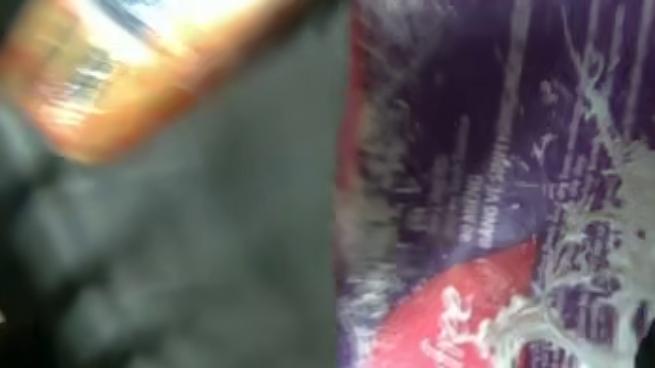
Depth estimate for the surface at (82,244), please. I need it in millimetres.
193 mm
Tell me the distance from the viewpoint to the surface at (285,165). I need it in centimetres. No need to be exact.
17 cm
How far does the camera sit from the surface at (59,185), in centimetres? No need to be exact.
19 cm
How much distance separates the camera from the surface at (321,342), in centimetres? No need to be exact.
19 cm
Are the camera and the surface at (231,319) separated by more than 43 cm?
no
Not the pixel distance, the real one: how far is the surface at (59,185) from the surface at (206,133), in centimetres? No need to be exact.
5 cm
